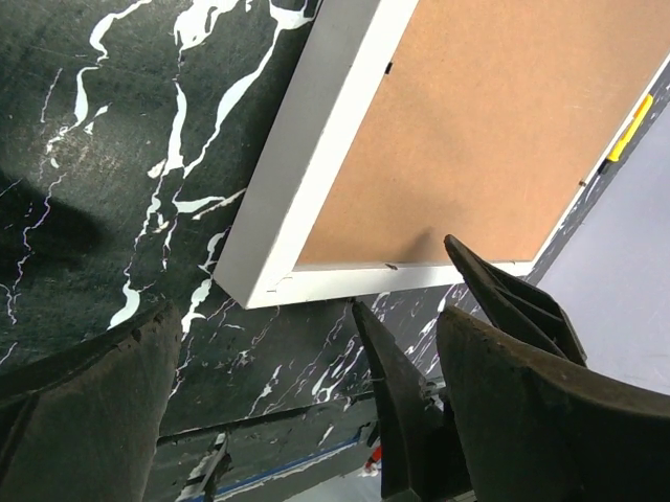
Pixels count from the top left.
1. Say the depth of the spot at pixel (478, 202). Round it. Don't use digits.
thirteen inches
2. Say the depth of the spot at pixel (489, 379). Round it. Don't use digits.
four inches
3. Say the depth of the spot at pixel (149, 396). Round it. Don't use digits.
five inches
4. Say the depth of the spot at pixel (397, 132). Round it. Don't use digits.
eight inches
5. Say the depth of the spot at pixel (106, 225). Round it. Don't use digits.
six inches
6. Say the depth of the spot at pixel (624, 394). Round it. Don't use digits.
three inches
7. Does the gap between the lens and the spot at pixel (13, 387) exceed 1.3 inches? Yes or no?
yes
